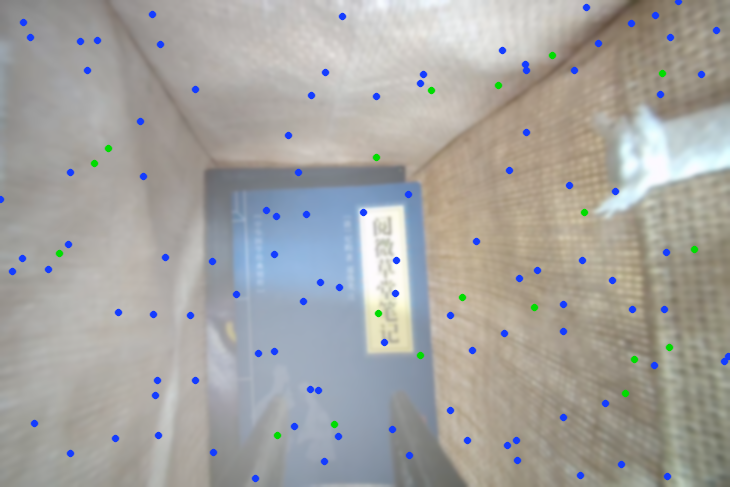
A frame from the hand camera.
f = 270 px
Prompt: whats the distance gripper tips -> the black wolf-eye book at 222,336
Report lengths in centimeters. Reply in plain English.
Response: It measures 12 centimeters.

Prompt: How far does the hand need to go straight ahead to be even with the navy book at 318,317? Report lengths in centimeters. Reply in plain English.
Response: Something like 8 centimeters.

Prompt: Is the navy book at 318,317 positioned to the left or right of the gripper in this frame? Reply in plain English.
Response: The navy book at 318,317? left.

